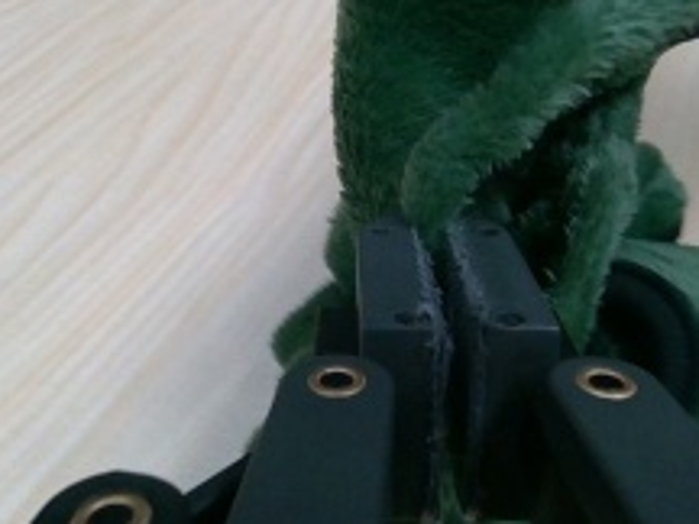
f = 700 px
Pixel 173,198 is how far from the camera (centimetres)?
27.2 cm.
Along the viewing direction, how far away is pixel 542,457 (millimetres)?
78 mm.
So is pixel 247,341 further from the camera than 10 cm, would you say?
Yes.
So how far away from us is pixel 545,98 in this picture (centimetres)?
9.2 cm.
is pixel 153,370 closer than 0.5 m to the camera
Yes.
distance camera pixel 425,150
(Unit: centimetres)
10.6 cm.
